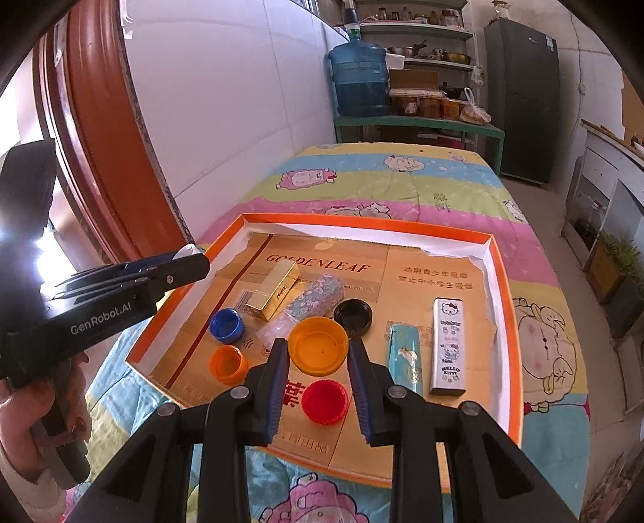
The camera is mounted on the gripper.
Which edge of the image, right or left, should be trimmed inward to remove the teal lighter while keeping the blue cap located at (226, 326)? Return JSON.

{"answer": "right"}

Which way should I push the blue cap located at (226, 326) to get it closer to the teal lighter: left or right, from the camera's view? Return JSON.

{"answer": "right"}

